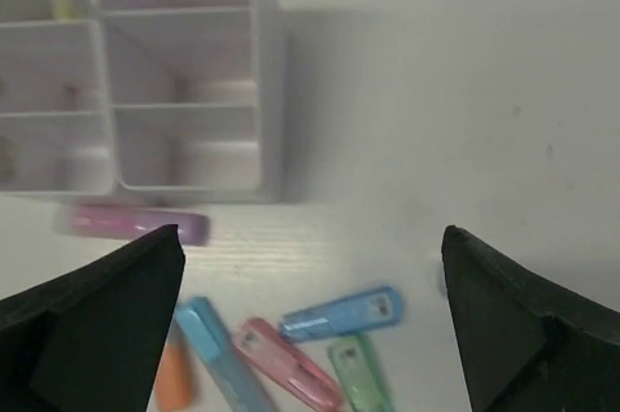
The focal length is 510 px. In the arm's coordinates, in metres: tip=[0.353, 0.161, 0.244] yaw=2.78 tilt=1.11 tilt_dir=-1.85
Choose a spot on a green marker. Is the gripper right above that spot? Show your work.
Green marker: pixel (352, 353)
Spot straight below the gripper: (375, 271)
Gap right in the image: about -0.016 m
Gap up in the image: about -0.054 m
Image right, in the arm's axes = (cos(yaw), sin(yaw)) = (cos(2.78), sin(2.78)) = (-0.935, 0.354)
Image up, in the arm's axes = (-sin(yaw), cos(yaw)) = (-0.354, -0.935)
Move = gap right * image right + gap up * image up = -0.016 * (-0.935, 0.354) + (-0.054) * (-0.354, -0.935) = (0.034, 0.045) m
Target = tip + move = (0.353, 0.161) + (0.034, 0.045) = (0.387, 0.206) m
Distance to move = sqrt(0.034^2 + 0.045^2) = 0.056 m
Lined up (within 0.02 m)? 0.056 >= 0.02, so no
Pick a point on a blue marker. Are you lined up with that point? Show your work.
Blue marker: pixel (369, 310)
Spot straight below the gripper: (375, 271)
Gap right in the image: about -0.004 m
Gap up in the image: about -0.026 m
Image right, in the arm's axes = (cos(yaw), sin(yaw)) = (cos(2.78), sin(2.78)) = (-0.935, 0.354)
Image up, in the arm's axes = (-sin(yaw), cos(yaw)) = (-0.354, -0.935)
Move = gap right * image right + gap up * image up = -0.004 * (-0.935, 0.354) + (-0.026) * (-0.354, -0.935) = (0.013, 0.023) m
Target = tip + move = (0.353, 0.161) + (0.013, 0.023) = (0.366, 0.184) m
Distance to move = sqrt(0.013^2 + 0.023^2) = 0.026 m
Lined up (within 0.02 m)? 0.026 >= 0.02, so no
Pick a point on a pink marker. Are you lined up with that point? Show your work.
Pink marker: pixel (257, 340)
Spot straight below the gripper: (375, 271)
Gap right in the image: about -0.081 m
Gap up in the image: about -0.047 m
Image right, in the arm's axes = (cos(yaw), sin(yaw)) = (cos(2.78), sin(2.78)) = (-0.935, 0.354)
Image up, in the arm's axes = (-sin(yaw), cos(yaw)) = (-0.354, -0.935)
Move = gap right * image right + gap up * image up = -0.081 * (-0.935, 0.354) + (-0.047) * (-0.354, -0.935) = (0.092, 0.015) m
Target = tip + move = (0.353, 0.161) + (0.092, 0.015) = (0.445, 0.176) m
Distance to move = sqrt(0.092^2 + 0.015^2) = 0.093 m
Lined up (within 0.02 m)? 0.093 >= 0.02, so no
